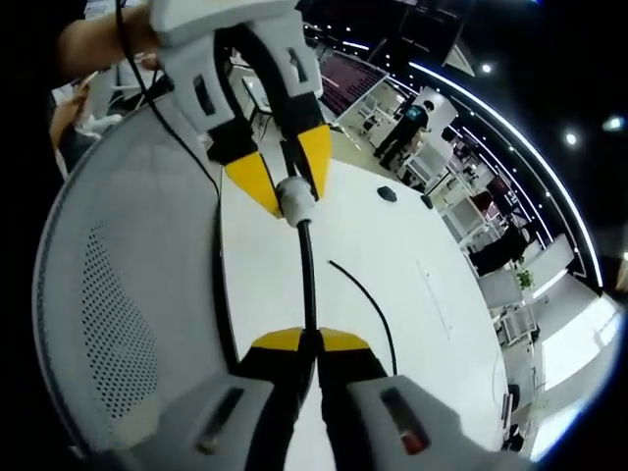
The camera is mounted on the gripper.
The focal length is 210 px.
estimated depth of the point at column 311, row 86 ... 9.4 centimetres
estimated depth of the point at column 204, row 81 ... 7.2 centimetres
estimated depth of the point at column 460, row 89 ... 287.7 centimetres
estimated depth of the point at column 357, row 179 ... 73.8 centimetres
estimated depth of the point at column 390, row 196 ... 75.6 centimetres
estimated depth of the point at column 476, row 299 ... 72.5 centimetres
